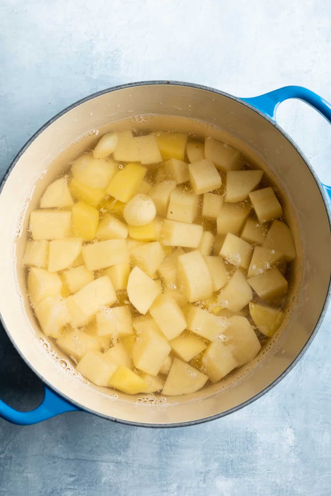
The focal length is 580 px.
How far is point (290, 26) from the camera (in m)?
0.455
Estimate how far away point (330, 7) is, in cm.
45.8
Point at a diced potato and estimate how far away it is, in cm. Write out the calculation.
Location: (242, 339)
Edges: (234, 315), (248, 362)
Size in the image = sqrt((248 - 234)^2 + (362 - 315)^2) = 49 px
Real size ≈ 3.6 cm
Distance = focal length * real size / size in the image = 580 * 3.6 / 49 = 42.6 cm
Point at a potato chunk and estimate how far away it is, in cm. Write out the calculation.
Location: (194, 277)
Edges: (187, 253), (201, 298)
Size in the image = sqrt((201 - 187)^2 + (298 - 253)^2) = 47 px
Real size ≈ 3.5 cm
Distance = focal length * real size / size in the image = 580 * 3.5 / 47 = 43.2 cm
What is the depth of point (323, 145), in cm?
45.3
